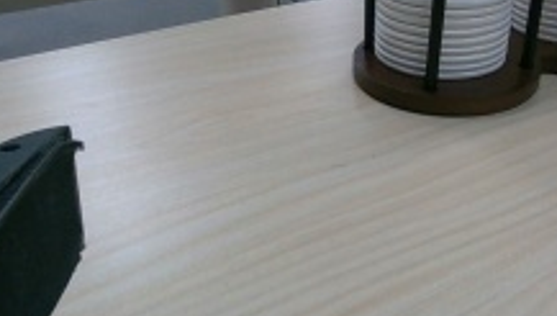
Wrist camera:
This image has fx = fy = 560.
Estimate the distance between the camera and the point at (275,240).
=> 0.215 metres
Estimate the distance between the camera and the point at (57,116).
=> 0.307 metres
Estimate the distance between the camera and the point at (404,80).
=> 0.302 metres
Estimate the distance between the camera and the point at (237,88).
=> 0.329 metres
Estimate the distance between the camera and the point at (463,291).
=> 0.190 metres
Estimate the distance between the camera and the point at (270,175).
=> 0.251 metres
